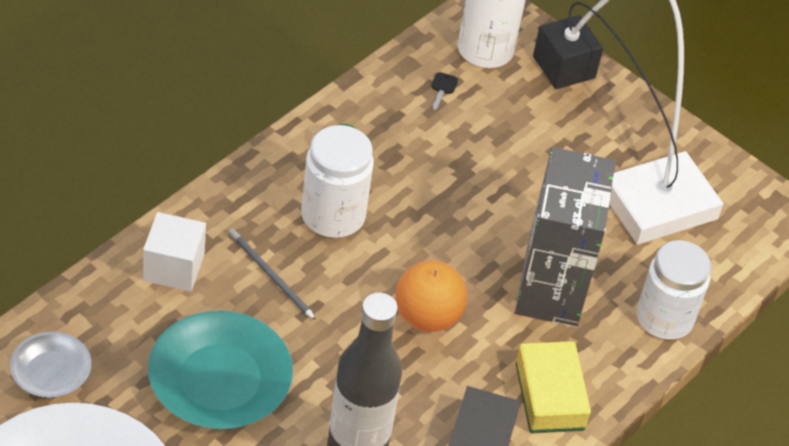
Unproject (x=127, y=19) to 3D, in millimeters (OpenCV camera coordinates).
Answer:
(-441, -338, 3388)

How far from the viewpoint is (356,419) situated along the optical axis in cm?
191.6

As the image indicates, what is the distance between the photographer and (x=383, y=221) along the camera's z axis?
219.5 cm

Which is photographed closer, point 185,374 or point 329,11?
point 185,374

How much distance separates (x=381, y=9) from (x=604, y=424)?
1534 mm

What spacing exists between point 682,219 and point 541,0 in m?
1.36

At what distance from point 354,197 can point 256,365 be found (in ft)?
0.68

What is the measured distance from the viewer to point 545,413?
2.02 m

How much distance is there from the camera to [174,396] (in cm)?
200.9

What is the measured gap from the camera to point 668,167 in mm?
2220

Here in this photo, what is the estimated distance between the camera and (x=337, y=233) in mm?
2162

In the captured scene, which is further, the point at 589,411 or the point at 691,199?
the point at 691,199

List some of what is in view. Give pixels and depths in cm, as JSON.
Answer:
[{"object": "bottle", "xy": [367, 380], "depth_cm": 187.4}]

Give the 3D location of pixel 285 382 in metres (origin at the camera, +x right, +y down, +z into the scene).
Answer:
(-0.108, 0.158, 2.027)

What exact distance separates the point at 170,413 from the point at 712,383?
48.55 inches

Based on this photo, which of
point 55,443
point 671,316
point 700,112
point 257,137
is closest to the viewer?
point 55,443

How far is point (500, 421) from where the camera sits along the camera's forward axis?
6.571ft

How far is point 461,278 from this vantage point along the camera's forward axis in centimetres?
208.5
